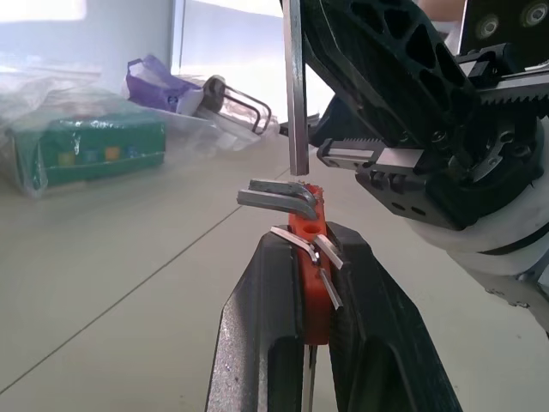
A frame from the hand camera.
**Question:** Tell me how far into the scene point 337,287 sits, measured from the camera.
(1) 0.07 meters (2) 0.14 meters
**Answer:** (1) 0.07 meters

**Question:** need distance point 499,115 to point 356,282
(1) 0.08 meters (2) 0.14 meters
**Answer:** (1) 0.08 meters

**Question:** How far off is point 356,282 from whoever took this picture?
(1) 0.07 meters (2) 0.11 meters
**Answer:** (1) 0.07 meters

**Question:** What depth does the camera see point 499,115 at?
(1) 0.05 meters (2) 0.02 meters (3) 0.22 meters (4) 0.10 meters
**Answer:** (4) 0.10 meters

